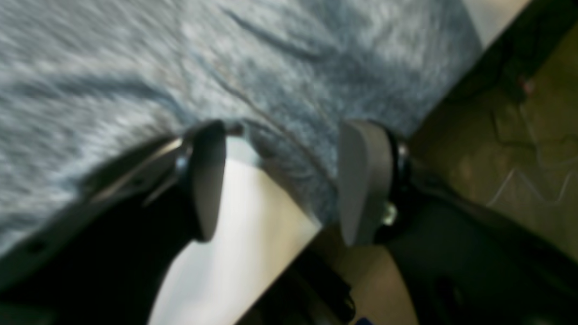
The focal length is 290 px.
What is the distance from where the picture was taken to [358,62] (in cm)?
15.8

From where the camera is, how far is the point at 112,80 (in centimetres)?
13.0

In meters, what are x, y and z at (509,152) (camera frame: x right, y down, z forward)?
(0.845, -0.037, 1.123)

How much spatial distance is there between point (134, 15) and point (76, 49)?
29mm

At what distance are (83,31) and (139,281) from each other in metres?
0.116

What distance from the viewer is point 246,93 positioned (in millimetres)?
145

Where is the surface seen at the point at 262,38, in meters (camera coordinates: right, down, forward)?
(-0.014, -0.063, 0.146)

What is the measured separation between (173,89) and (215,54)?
0.088 ft

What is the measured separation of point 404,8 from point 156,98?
0.142 meters

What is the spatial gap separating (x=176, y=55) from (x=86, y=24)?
0.040m

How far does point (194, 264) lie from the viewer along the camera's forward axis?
137 mm

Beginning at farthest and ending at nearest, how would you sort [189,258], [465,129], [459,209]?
[465,129] → [189,258] → [459,209]

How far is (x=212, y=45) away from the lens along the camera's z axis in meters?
0.142

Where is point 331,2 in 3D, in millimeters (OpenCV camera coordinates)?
(22, -85, 153)

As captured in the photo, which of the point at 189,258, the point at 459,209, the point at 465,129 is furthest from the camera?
the point at 465,129

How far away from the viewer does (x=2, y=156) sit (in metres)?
0.120

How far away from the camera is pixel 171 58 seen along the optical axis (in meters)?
0.137

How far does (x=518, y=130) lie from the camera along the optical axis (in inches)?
44.65

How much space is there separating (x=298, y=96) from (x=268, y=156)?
35mm

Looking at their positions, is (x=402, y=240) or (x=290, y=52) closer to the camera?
(x=402, y=240)

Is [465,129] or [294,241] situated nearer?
[294,241]

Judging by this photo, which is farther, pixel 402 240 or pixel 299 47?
pixel 299 47

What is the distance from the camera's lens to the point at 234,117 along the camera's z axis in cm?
14.2
